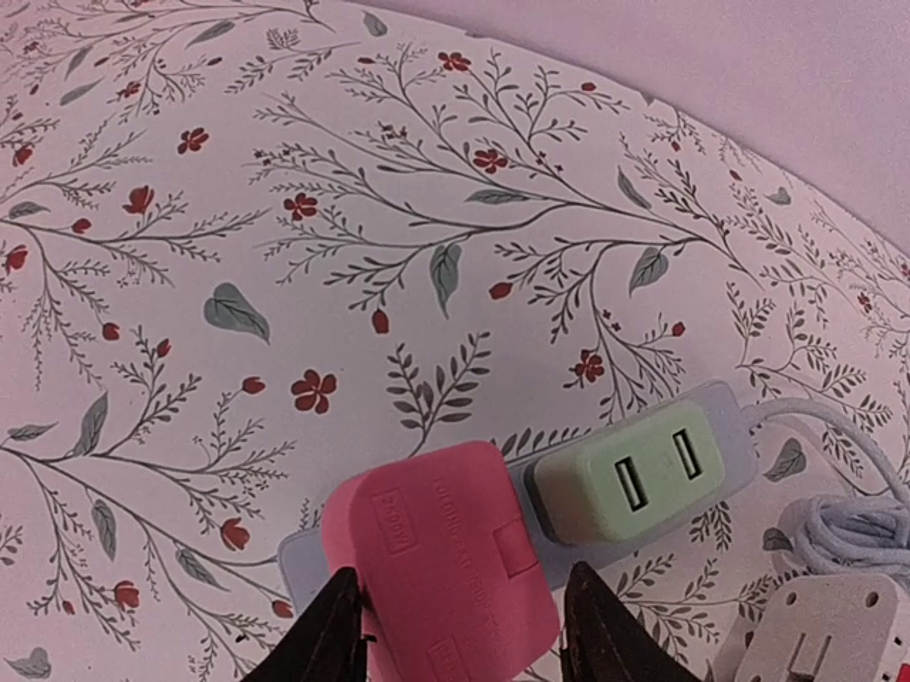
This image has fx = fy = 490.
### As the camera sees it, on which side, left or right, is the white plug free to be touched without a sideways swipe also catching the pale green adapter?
right

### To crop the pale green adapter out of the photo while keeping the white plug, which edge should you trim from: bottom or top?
top

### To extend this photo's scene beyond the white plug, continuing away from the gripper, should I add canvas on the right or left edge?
right

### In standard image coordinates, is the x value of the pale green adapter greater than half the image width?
yes

